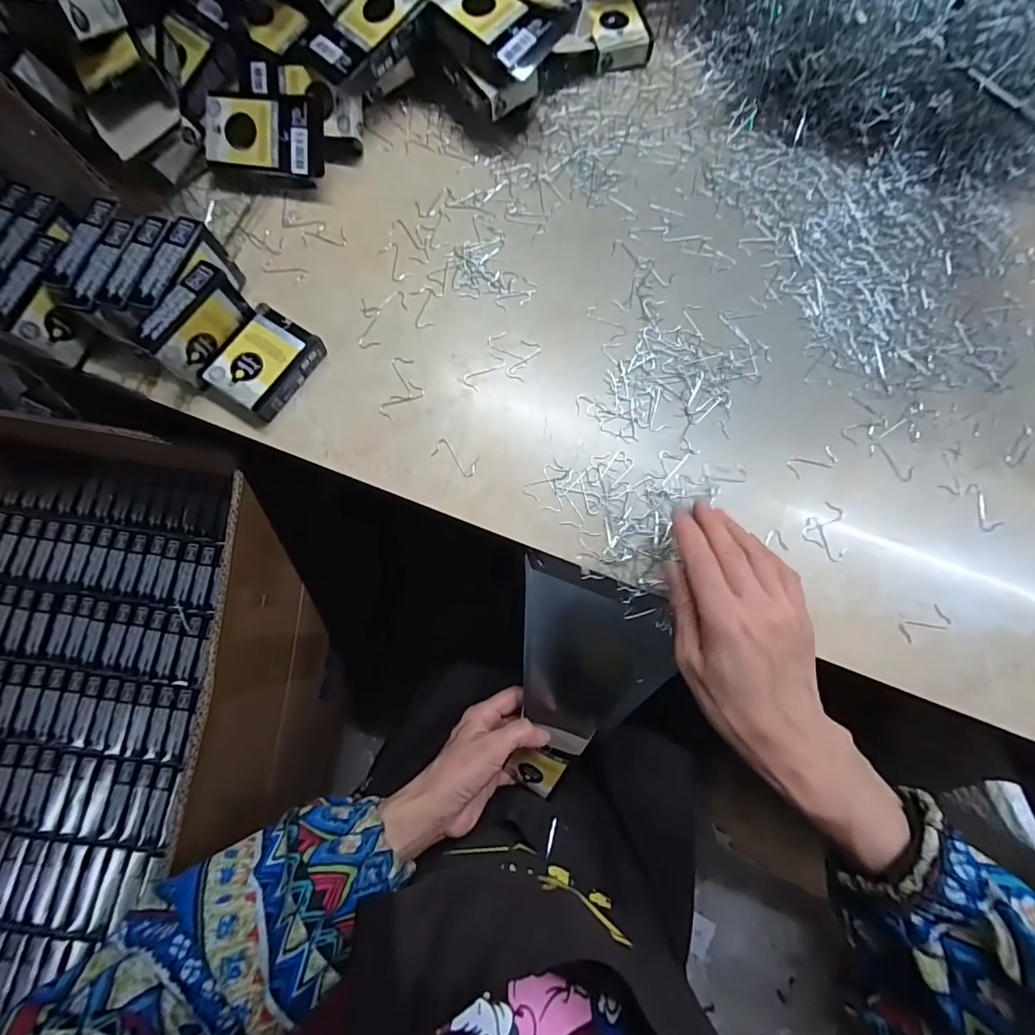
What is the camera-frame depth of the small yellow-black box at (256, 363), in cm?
34.6
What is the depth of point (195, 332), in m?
0.32
